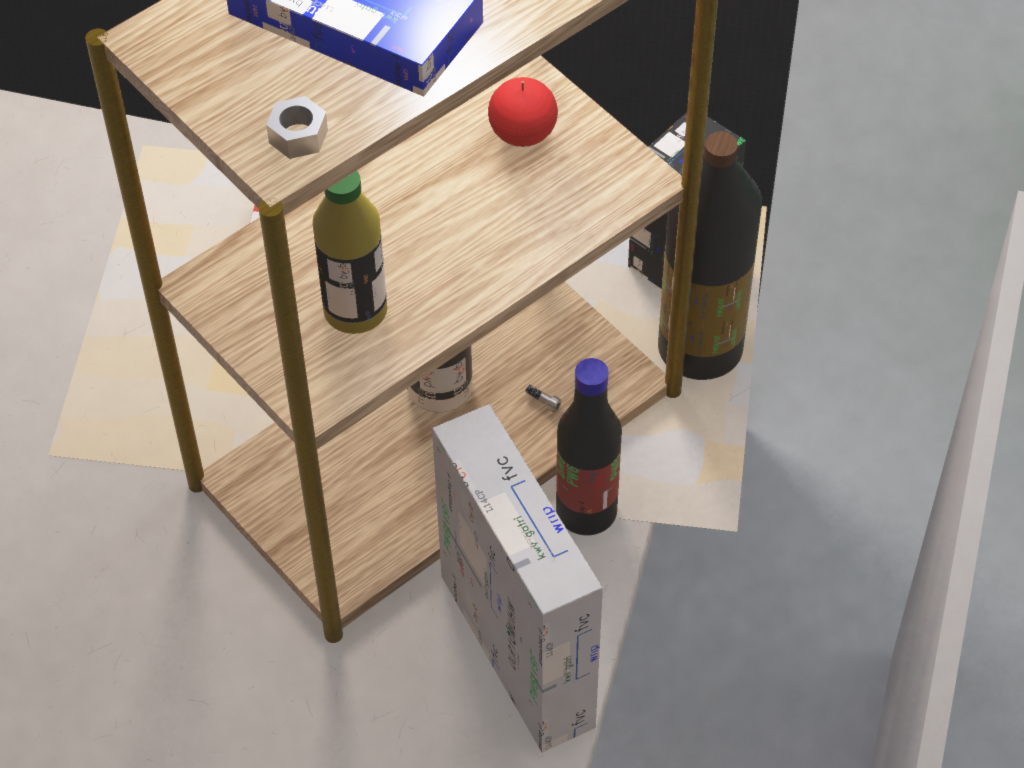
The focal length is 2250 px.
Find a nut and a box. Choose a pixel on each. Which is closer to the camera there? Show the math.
Nut: at (295, 116), depth ≈ 164.7 cm
Box: at (517, 577), depth ≈ 187.2 cm
Comparison: 164.7 < 187.2
Closer to the camera: nut
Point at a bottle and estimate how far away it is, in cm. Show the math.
Location: (588, 454)
Opposite edges: (557, 446), (620, 447)
Apparent span = √((620 - 557)² + (447 - 446)²) = 63 px
True span ≈ 5.8 cm
Distance = focal length × true span / apparent span = 2250 × 5.8 / 63 = 207.1 cm
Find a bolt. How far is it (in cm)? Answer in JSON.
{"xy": [544, 398], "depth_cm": 223.9}
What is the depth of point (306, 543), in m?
2.158
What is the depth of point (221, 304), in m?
1.942
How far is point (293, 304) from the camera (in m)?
1.694
